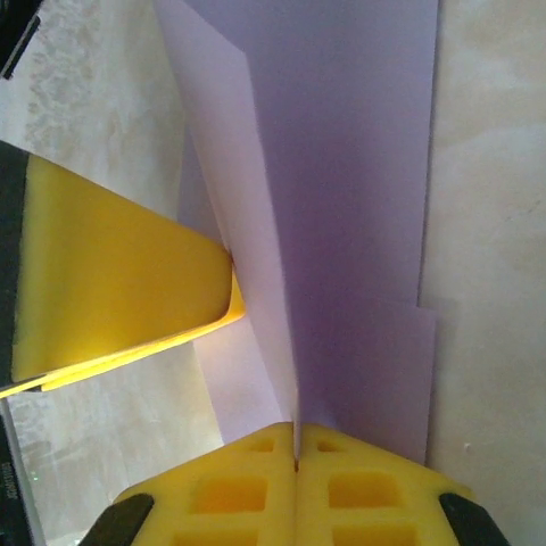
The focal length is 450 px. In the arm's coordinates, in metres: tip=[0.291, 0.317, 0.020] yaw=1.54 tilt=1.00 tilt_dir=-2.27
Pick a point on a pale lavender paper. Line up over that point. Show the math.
Pale lavender paper: at (307, 93)
Where the gripper would land: (328, 438)
Offset right in the picture ≈ -0.001 m
Offset up in the picture ≈ 0.080 m
Picture right, in the arm's axes = (cos(yaw), sin(yaw)) = (cos(1.54), sin(1.54)) = (0.031, 1.000)
Picture up, in the arm's axes = (-sin(yaw), cos(yaw)) = (-1.000, 0.031)
Move = offset right × picture right + offset up × picture up = -0.001 × (0.031, 1.000) + 0.080 × (-1.000, 0.031) = (-0.080, 0.001) m
Goal = tip + move = (0.291, 0.317) + (-0.080, 0.001) = (0.211, 0.318) m
Distance to move = √((-0.080)² + 0.001²) = 0.080 m
Lined up before the move (within 0.02 m)? 0.080 ≥ 0.02, so no
